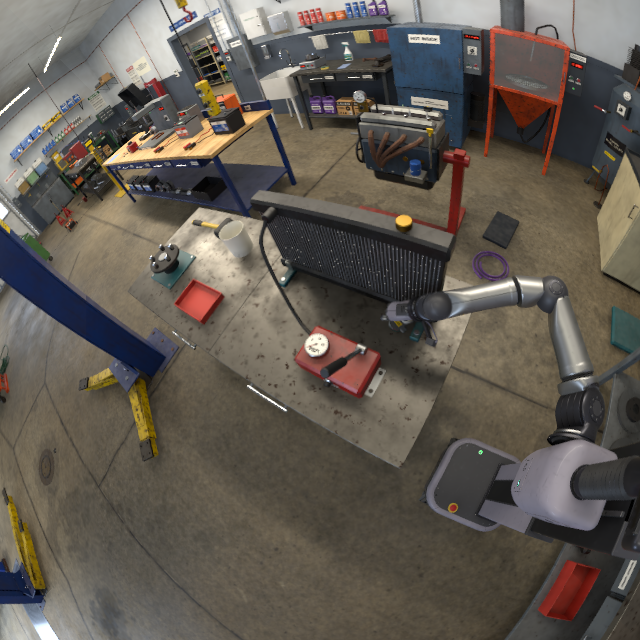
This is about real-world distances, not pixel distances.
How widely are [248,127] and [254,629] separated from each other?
3645 mm

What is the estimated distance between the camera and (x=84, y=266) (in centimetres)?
349.5

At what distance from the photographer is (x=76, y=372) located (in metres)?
2.45

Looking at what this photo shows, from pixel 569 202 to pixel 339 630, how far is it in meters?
3.85

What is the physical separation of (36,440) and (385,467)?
3787 millimetres

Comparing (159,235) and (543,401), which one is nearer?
(543,401)

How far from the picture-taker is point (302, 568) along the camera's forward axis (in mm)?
1272

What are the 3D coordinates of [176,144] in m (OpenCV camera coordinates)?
(-1.427, -1.745, 2.372)

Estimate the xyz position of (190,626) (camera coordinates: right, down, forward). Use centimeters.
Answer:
(-87.6, 207.3, 110.2)

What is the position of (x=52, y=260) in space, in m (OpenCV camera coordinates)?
(-5.383, -1.197, 4.211)

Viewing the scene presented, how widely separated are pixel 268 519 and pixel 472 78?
14.401 ft

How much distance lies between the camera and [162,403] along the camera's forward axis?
6.604ft

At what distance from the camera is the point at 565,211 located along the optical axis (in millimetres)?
1998

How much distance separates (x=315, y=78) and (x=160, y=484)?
4375 mm

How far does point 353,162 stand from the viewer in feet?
9.61

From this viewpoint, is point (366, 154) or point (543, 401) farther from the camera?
point (366, 154)

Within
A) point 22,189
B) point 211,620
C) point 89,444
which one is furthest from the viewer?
point 22,189

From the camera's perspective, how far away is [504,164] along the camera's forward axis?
8.059ft

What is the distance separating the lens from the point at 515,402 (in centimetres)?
145.2

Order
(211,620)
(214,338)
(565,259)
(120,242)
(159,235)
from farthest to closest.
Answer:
(120,242), (159,235), (565,259), (211,620), (214,338)

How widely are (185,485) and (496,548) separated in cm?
195.6

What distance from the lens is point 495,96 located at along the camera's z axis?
7.419ft
